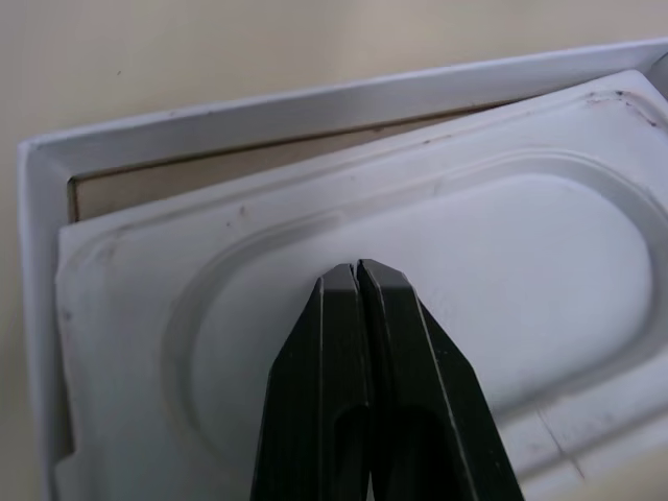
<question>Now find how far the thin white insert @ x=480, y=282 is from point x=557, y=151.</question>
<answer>Approx. 47 mm.</answer>
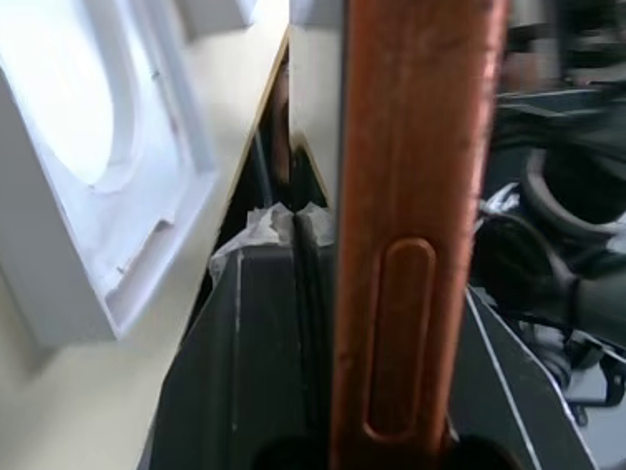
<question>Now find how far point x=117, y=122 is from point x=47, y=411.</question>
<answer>Approx. 89 mm.</answer>
